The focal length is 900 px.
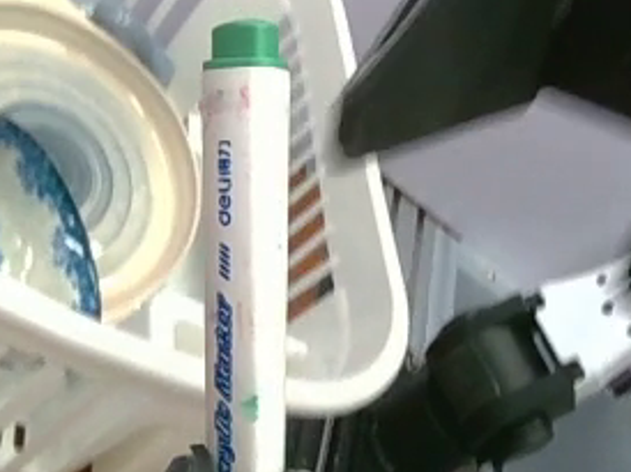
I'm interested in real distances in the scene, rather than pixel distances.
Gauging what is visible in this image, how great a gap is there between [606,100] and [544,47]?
1.9 centimetres

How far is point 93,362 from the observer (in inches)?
12.01

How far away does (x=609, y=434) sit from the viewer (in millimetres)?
827

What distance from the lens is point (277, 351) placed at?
138 mm

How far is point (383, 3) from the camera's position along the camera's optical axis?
0.735 meters

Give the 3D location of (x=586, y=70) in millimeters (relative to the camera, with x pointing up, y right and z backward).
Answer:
(37, 62, -212)

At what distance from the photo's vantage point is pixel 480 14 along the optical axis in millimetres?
189

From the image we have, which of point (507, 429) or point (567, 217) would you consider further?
point (567, 217)

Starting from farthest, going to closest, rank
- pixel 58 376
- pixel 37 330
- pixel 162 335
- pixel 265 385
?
pixel 162 335
pixel 58 376
pixel 37 330
pixel 265 385

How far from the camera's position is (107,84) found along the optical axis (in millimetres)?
554

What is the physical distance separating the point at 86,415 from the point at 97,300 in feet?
0.305

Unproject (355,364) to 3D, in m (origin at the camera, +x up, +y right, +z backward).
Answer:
(-0.059, 0.018, -0.404)

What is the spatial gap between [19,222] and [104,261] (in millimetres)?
68

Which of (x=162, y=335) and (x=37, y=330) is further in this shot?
(x=162, y=335)

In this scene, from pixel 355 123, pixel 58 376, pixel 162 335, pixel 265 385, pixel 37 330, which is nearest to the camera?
pixel 265 385

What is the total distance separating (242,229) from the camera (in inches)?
5.20

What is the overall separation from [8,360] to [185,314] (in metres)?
0.086

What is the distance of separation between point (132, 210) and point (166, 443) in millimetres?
176

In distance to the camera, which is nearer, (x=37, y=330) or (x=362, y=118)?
(x=362, y=118)

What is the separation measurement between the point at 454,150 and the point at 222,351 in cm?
69.5

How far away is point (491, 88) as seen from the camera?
20.6cm

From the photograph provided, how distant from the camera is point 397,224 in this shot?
2.645ft

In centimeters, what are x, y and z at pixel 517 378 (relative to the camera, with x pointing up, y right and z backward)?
(-8.2, 11.4, -50.8)
